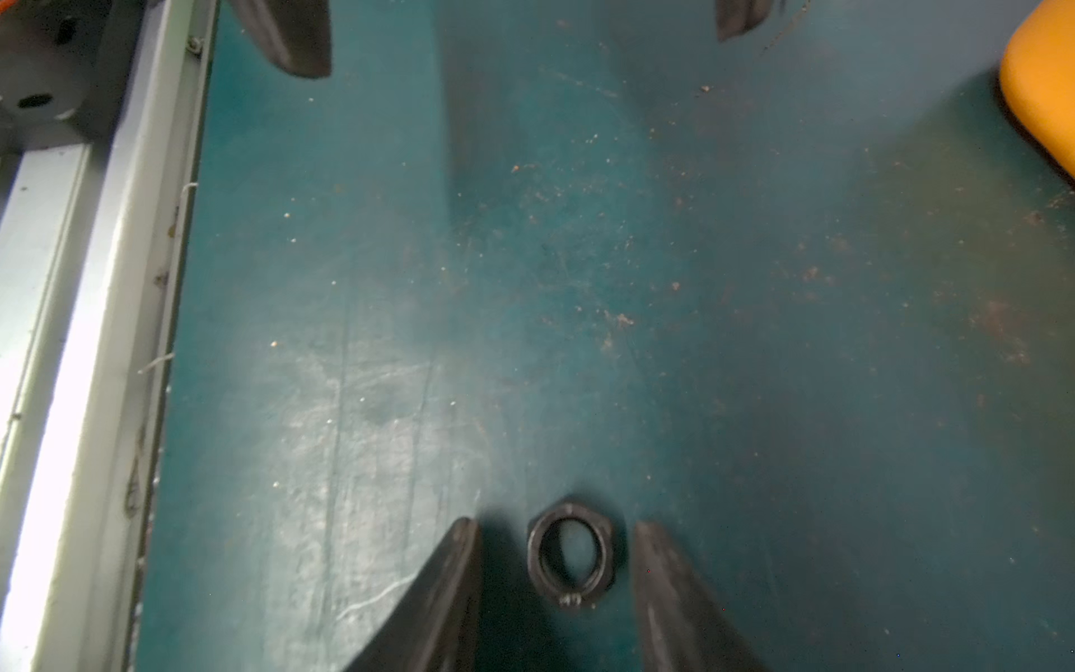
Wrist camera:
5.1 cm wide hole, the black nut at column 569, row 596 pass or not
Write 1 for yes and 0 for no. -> 1
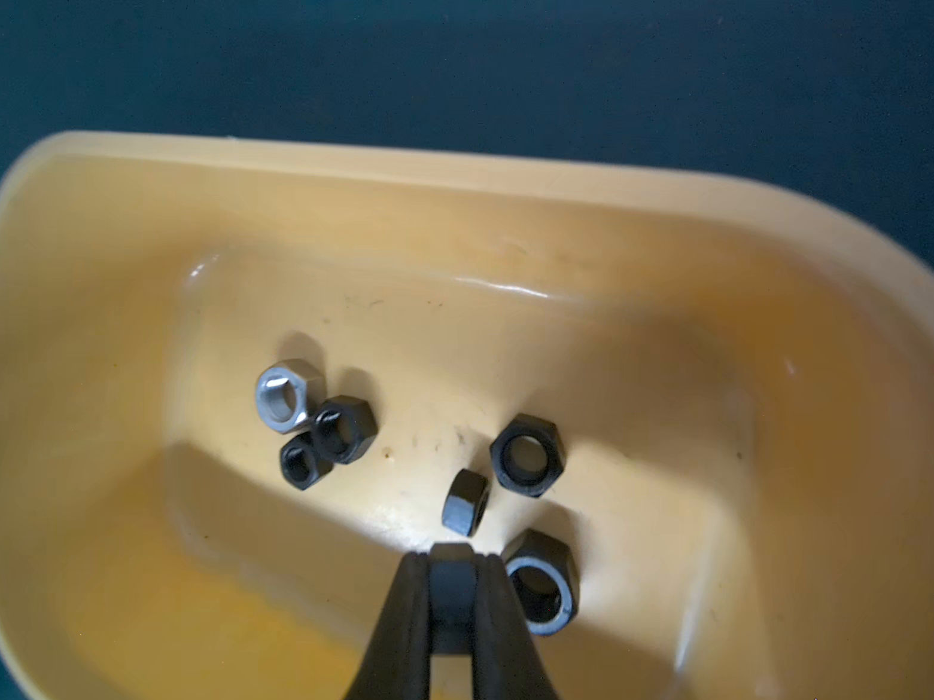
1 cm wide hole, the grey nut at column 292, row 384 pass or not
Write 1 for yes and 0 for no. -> 0
